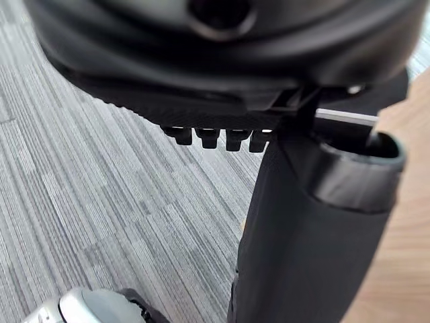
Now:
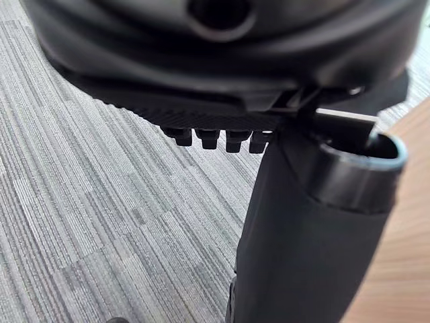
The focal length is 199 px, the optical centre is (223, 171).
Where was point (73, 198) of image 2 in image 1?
[91, 190]
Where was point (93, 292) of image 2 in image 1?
[108, 268]
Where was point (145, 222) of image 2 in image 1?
[150, 212]
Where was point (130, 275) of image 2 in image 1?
[137, 256]
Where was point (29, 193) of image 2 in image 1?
[55, 186]
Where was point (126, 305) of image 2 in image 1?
[135, 279]
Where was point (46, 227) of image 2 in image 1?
[70, 215]
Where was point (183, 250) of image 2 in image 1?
[181, 237]
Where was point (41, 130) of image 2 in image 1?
[62, 131]
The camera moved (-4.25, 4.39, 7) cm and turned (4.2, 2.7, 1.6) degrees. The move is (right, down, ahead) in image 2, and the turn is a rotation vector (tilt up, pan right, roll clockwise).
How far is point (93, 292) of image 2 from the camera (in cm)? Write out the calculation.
In image 1: (108, 268)
Lens distortion: small
Corrected for the turn = (108, 268) rotated by (-4.2, -2.7, -1.6) degrees = (93, 294)
Parallax in y = 294 - 292 = 2 px, too small to triangulate
Depth by eye ~ 39.9 cm
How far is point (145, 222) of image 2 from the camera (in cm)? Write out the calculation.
In image 1: (150, 212)
Lens distortion: small
Corrected for the turn = (150, 212) rotated by (-4.2, -2.7, -1.6) degrees = (139, 231)
Parallax in y = 231 - 222 = 9 px, too small to triangulate
Depth by eye ~ 49.2 cm
